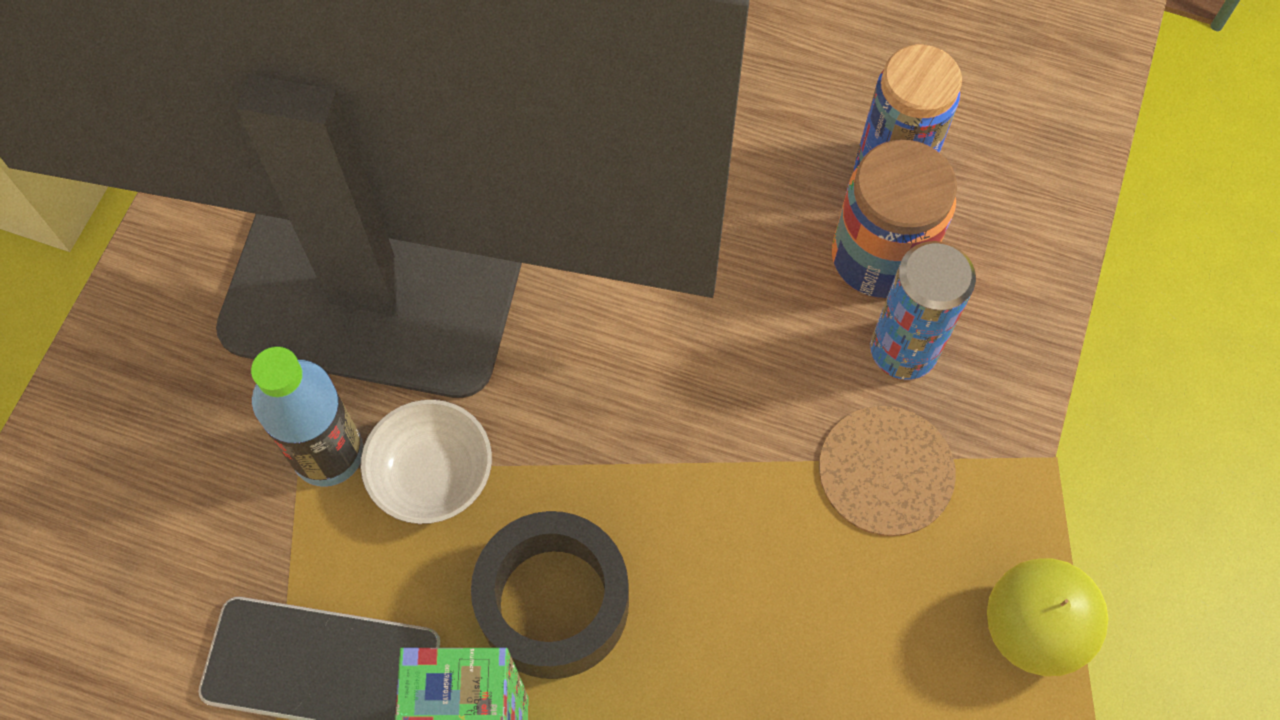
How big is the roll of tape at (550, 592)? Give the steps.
Real size ≈ 11.4 cm
Edge pixels: (550, 511), (550, 678)
Apparent size = 678 - 511 = 167 px
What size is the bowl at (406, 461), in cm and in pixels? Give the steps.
Real size ≈ 9.4 cm
Edge pixels: (361, 461), (490, 461)
Apparent size = 490 - 361 = 129 px
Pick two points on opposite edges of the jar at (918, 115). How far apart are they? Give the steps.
Real size ≈ 5.9 cm
Edge pixels: (871, 102), (949, 124)
Apparent size = sqrt((949 - 871)^2 + (124 - 102)^2) = 81 px
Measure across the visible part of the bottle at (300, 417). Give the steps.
Real size ≈ 5.2 cm
Edge pixels: (271, 437), (337, 393)
Apparent size = sqrt((337 - 271)^2 + (437 - 393)^2) = 79 px
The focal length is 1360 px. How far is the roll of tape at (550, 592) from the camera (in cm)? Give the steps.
Distance from the camera = focal length * real size / apparent size = 1360 * 11.4 / 167 = 92.8 cm
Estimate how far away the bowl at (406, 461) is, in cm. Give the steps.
Distance from the camera = focal length * real size / apparent size = 1360 * 9.4 / 129 = 99.1 cm
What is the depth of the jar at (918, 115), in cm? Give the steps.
Distance from the camera = focal length * real size / apparent size = 1360 * 5.9 / 81 = 99.1 cm
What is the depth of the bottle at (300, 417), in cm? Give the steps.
Distance from the camera = focal length * real size / apparent size = 1360 * 5.2 / 79 = 89.5 cm
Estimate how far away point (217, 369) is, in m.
1.051
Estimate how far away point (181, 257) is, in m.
1.089
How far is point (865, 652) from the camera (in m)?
0.965
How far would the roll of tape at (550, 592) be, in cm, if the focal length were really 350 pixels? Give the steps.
Distance from the camera = focal length * real size / apparent size = 350 * 11.4 / 167 = 23.9 cm
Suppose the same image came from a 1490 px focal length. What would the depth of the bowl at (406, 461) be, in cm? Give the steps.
Distance from the camera = focal length * real size / apparent size = 1490 * 9.4 / 129 = 108.6 cm
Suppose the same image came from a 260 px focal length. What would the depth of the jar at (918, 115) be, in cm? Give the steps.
Distance from the camera = focal length * real size / apparent size = 260 * 5.9 / 81 = 18.9 cm
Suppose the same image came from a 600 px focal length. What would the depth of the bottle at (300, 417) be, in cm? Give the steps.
Distance from the camera = focal length * real size / apparent size = 600 * 5.2 / 79 = 39.5 cm
